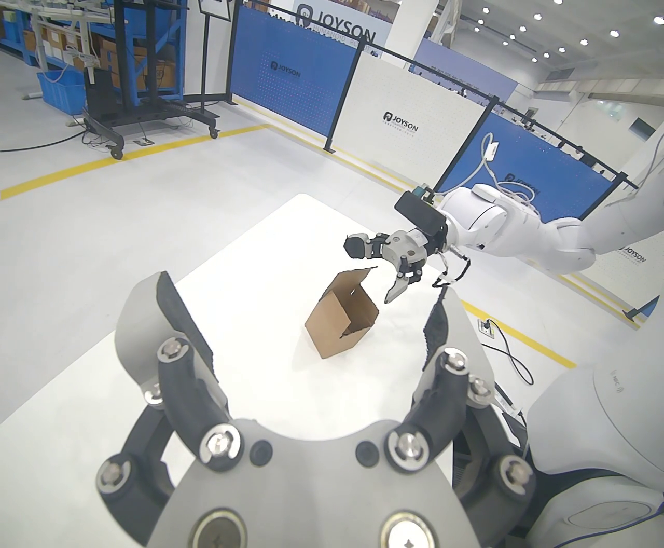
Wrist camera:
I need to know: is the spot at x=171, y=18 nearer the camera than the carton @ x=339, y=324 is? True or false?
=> false
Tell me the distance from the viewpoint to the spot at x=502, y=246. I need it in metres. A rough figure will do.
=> I'd say 0.44 m.
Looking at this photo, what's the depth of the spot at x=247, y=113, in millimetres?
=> Around 3155 mm.
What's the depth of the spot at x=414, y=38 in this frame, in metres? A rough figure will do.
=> Its depth is about 3.23 m.
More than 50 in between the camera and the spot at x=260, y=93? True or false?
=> true
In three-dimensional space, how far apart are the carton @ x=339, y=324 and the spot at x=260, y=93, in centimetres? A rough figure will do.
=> Around 362 cm, point to point.
